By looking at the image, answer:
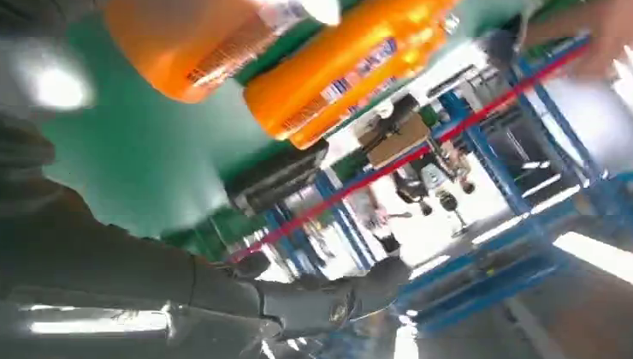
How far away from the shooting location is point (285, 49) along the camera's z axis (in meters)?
0.442

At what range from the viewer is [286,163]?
811 millimetres

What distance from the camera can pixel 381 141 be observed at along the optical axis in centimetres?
123.5

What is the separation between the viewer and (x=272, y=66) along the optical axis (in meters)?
0.459
